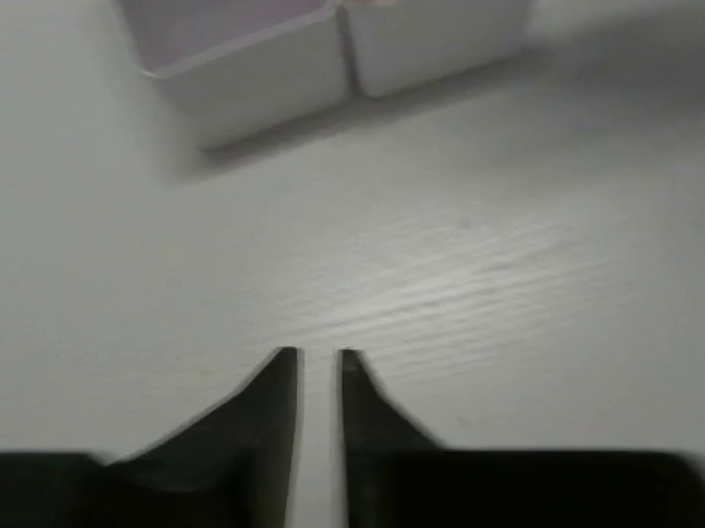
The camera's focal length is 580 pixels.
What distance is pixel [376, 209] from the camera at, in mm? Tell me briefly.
The distance between the lens and pixel [376, 209] is 298 mm.
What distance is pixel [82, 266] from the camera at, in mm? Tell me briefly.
The distance between the lens and pixel [82, 266] is 309 mm.
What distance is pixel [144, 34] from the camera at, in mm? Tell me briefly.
The distance between the lens and pixel [144, 34] is 274 mm.
